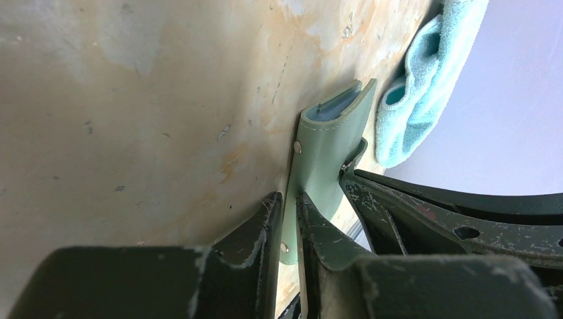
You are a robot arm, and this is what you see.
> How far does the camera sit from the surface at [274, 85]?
10.6 centimeters from the camera.
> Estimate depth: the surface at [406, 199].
14.9 centimeters from the camera.
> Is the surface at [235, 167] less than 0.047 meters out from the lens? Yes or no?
no
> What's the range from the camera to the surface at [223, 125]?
9.1 centimeters.
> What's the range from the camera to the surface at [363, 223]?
Somewhere near 17.6 centimeters.
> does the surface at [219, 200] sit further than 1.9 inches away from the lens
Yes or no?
yes
